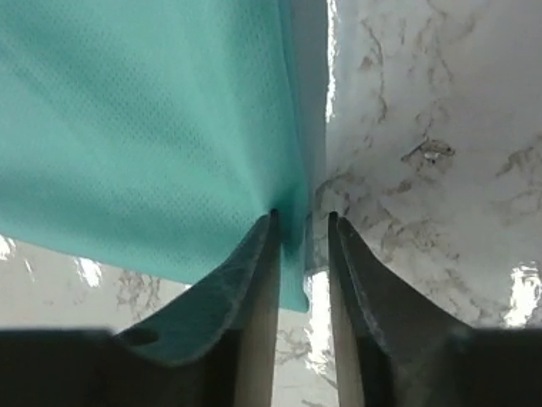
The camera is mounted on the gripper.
Query: What is the depth value of the point at x=144, y=260? (Unit: cm) Round it.
Result: 18 centimeters
Query: is the point at x=200, y=22 nearer to camera compared to the point at x=417, y=264
True or false?
Result: true
Query: what depth is the point at x=465, y=127 at
(Unit: cm) Round it.
Result: 12 centimeters
Query: How far off is the point at x=144, y=260 from the point at x=300, y=323? (Unit: cm) Round it.
Result: 5 centimeters
Query: please estimate depth for the point at x=290, y=337
(Unit: cm) Round it.
Result: 19 centimeters
Query: How far are the point at x=417, y=264 and the point at x=290, y=337 from each other? (Unit: cm) Round it.
Result: 6 centimeters
Query: Give the depth of the point at x=300, y=323 relative to the camera. (Unit: cm) Round it.
Result: 19 centimeters
